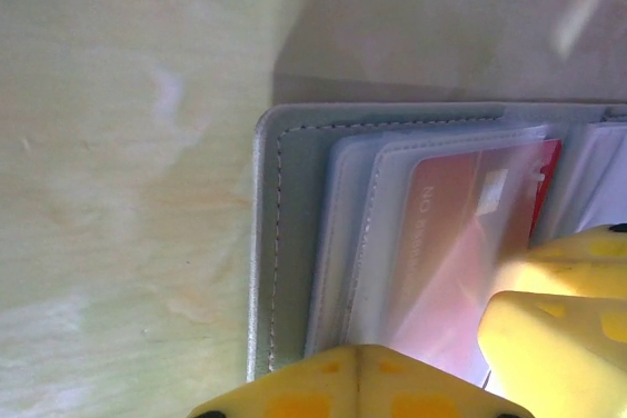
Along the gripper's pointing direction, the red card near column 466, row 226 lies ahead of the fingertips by 1.3cm.
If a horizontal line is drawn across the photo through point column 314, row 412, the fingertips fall above it.
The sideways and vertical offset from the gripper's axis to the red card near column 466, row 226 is 2.3cm to the right and 2.2cm up.
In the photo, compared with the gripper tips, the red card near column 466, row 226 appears higher.
